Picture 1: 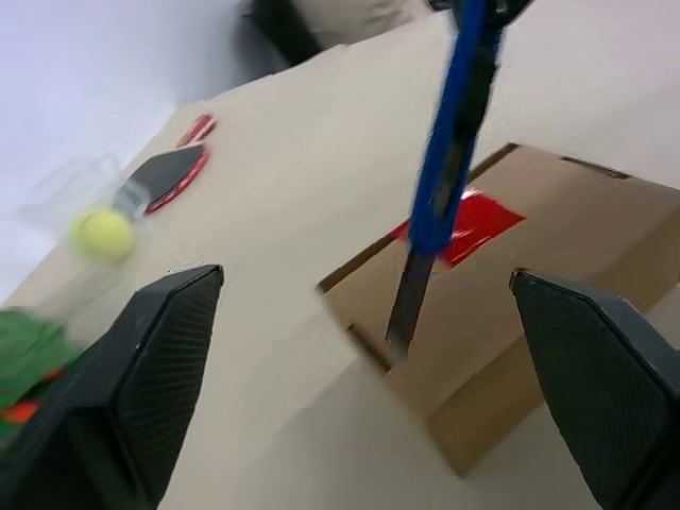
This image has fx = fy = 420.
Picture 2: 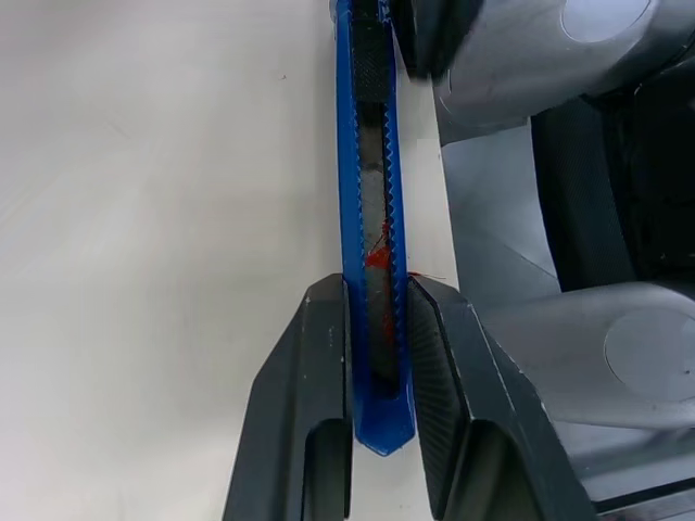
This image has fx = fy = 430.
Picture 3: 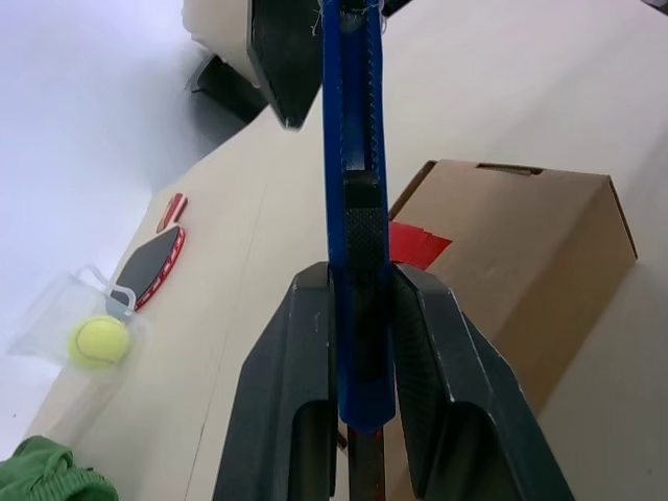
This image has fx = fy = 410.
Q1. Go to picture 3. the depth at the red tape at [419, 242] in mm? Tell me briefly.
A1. Roughly 176mm.

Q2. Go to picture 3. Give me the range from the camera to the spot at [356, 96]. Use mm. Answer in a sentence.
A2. I'd estimate 98mm.

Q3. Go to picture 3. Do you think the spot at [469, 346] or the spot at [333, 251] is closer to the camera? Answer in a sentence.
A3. The spot at [469, 346] is closest.

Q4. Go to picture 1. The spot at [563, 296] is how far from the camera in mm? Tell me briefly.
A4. 81mm from the camera.

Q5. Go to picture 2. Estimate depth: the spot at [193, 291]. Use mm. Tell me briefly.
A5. Maybe 103mm.

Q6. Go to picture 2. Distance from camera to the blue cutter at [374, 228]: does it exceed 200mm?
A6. no

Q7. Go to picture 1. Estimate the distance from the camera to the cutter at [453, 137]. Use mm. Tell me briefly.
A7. 106mm.

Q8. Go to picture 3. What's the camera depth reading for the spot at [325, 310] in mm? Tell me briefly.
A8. About 71mm.

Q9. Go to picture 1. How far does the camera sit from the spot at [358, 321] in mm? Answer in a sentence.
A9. That's 186mm.

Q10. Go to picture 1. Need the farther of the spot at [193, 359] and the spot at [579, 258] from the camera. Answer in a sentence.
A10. The spot at [579, 258] is further away.

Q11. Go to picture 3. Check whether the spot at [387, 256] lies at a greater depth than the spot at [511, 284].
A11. no

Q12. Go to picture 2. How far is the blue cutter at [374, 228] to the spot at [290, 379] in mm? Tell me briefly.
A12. approx 46mm

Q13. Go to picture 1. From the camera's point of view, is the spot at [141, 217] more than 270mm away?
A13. yes

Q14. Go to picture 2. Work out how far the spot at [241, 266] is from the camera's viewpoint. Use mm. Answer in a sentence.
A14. That's 104mm.

